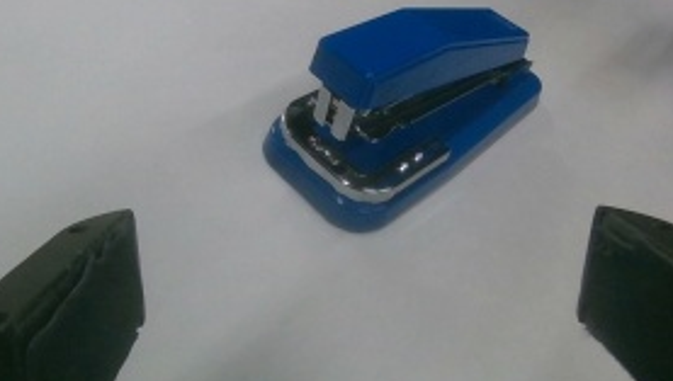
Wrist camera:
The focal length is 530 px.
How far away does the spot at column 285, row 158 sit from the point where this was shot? 19.2 cm
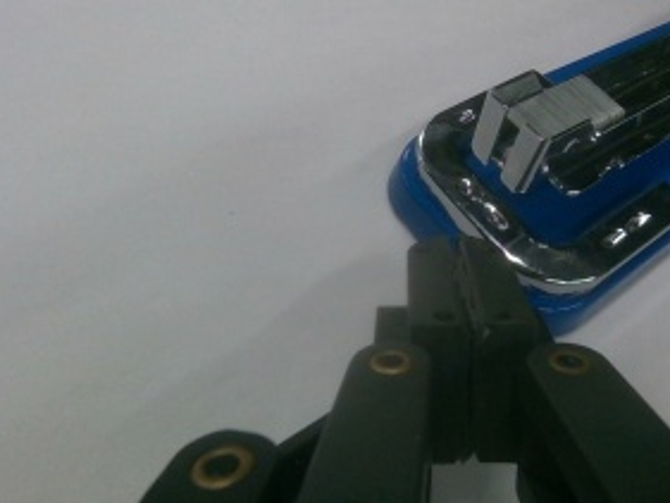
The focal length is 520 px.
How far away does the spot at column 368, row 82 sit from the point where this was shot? 14.9 cm
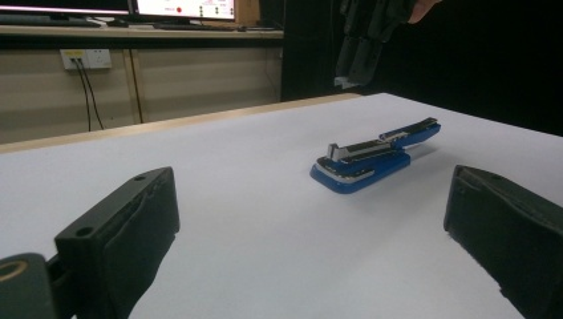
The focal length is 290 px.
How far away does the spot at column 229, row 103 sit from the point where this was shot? 158.7 cm
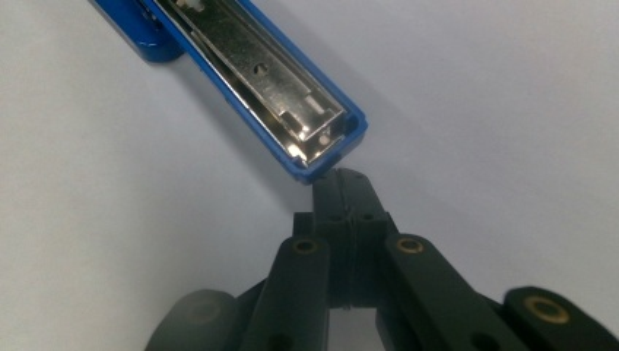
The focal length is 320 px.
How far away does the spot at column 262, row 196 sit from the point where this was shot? 11.7 cm
